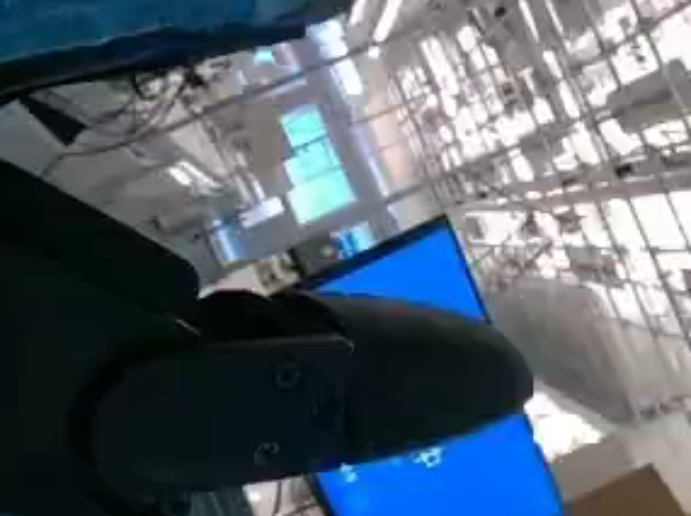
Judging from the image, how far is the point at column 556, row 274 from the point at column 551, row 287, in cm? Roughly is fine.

Roughly 9 centimeters in a straight line.

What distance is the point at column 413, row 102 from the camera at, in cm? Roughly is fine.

Depth: 565 centimeters.

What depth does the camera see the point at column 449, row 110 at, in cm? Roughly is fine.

Its depth is about 578 centimeters.

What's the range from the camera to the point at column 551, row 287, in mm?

Maybe 6258 millimeters.

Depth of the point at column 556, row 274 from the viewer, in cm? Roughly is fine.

Estimated at 627 centimeters.

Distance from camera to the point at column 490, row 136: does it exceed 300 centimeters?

yes

